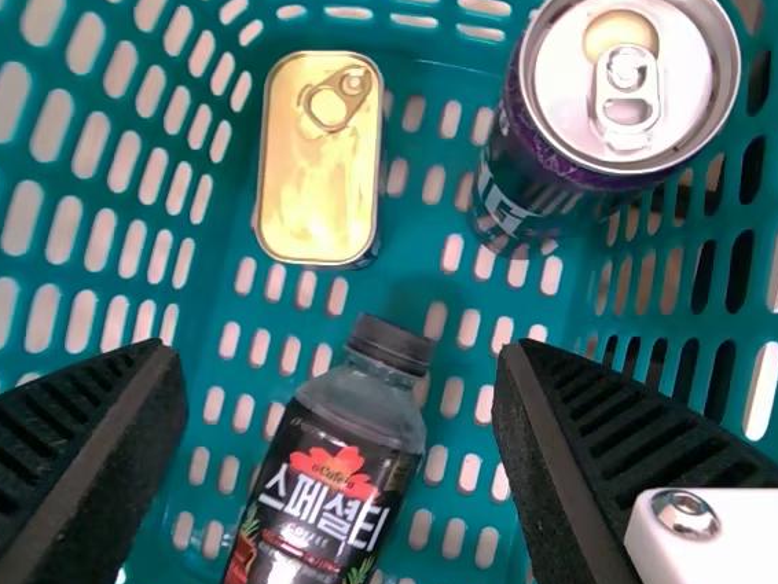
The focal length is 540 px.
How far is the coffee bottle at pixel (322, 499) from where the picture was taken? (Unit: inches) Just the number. 8.7
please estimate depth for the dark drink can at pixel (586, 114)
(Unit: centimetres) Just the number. 14.0
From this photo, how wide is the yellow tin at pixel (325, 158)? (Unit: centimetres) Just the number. 5.5
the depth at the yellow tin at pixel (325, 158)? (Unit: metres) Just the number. 0.248
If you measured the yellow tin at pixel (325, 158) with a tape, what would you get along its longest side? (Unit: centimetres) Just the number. 10.1
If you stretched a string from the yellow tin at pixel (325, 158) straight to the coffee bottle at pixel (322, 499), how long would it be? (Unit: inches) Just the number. 5.9
